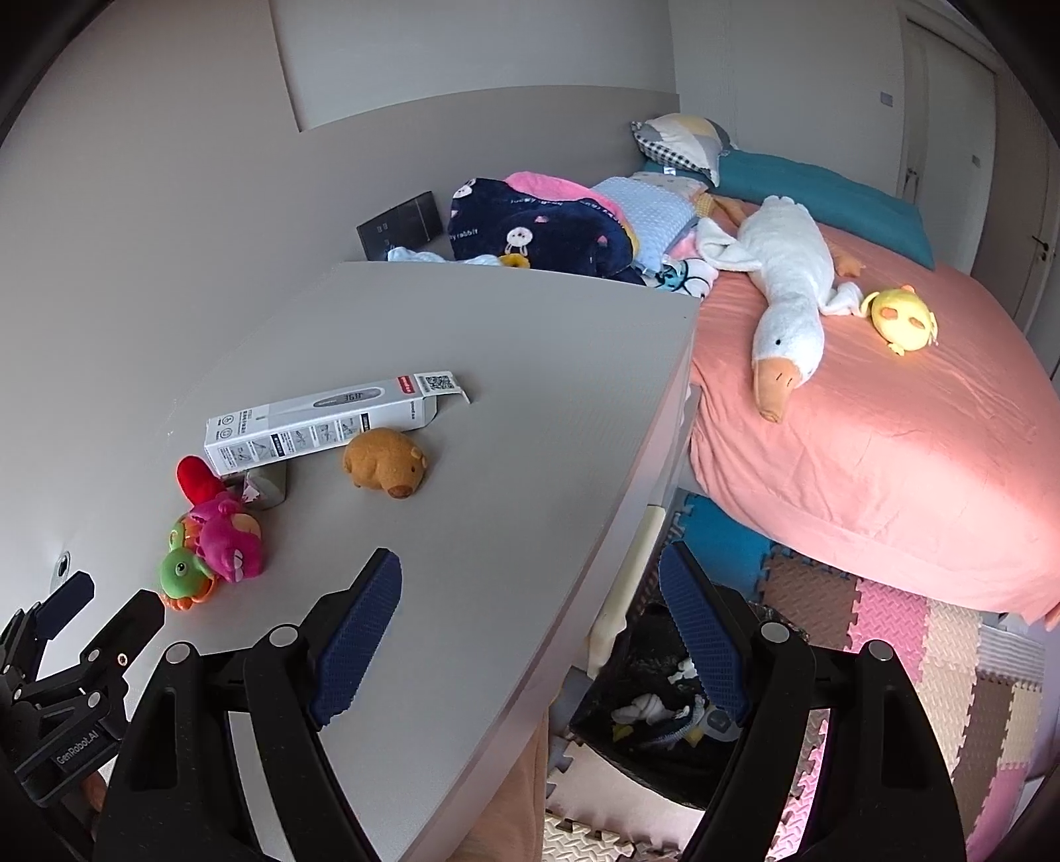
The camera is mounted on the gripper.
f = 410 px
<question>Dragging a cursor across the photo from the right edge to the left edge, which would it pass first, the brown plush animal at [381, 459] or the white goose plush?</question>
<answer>The white goose plush</answer>
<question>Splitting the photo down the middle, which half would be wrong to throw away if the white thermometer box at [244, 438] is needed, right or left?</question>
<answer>Left</answer>
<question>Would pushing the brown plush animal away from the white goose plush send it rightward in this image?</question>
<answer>No</answer>
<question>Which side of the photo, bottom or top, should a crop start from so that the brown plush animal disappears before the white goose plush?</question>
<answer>Bottom</answer>
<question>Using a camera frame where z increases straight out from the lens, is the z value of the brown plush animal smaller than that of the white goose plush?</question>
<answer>Yes</answer>
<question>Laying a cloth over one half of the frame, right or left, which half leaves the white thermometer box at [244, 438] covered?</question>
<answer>Left</answer>
